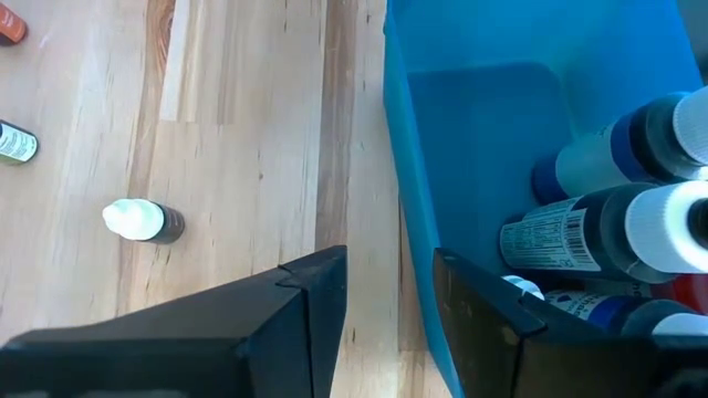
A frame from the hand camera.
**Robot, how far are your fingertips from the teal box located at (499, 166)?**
My estimate: 125 millimeters.

